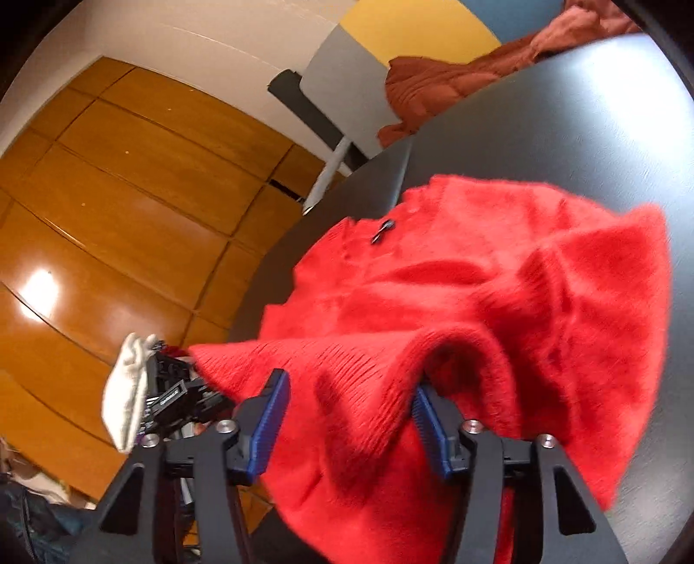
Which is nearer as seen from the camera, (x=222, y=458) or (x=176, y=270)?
(x=222, y=458)

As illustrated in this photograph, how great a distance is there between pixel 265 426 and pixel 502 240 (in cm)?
16.3

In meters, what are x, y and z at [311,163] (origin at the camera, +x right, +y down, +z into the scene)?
(-0.212, -0.854, 1.468)

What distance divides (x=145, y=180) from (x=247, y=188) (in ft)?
1.831

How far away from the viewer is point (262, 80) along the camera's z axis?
1015 millimetres

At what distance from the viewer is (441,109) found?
0.432m

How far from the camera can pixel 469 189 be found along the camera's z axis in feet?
0.622

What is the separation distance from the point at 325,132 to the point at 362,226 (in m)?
1.065

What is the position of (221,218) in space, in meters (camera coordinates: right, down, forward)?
(-0.602, -0.410, 1.145)

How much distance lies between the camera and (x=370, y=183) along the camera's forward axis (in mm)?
427

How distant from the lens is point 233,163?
119.5 cm

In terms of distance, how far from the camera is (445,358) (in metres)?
0.103

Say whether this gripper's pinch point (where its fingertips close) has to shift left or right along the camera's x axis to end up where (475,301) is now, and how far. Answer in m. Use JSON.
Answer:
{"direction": "right", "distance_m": 0.056}

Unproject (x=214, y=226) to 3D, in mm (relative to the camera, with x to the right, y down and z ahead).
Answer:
(-626, -364, 1121)

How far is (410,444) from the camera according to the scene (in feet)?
0.316

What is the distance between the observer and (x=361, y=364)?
0.377 feet

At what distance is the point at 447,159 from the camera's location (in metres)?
0.265

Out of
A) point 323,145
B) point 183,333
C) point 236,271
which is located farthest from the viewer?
point 323,145

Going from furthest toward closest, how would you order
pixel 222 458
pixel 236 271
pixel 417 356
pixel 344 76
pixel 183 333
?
pixel 236 271, pixel 183 333, pixel 344 76, pixel 417 356, pixel 222 458

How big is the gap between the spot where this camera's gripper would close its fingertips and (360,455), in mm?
42

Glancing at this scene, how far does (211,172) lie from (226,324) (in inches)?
30.72

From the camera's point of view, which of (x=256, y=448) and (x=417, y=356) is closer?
(x=256, y=448)

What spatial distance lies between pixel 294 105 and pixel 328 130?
22.2cm

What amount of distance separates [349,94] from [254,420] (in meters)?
1.103

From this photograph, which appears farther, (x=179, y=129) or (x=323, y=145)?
(x=323, y=145)

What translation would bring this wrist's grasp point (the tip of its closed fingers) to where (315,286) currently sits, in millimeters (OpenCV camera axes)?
(-41, -58, 218)

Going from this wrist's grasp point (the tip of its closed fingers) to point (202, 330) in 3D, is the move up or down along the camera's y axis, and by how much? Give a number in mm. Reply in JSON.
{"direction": "down", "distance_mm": 83}
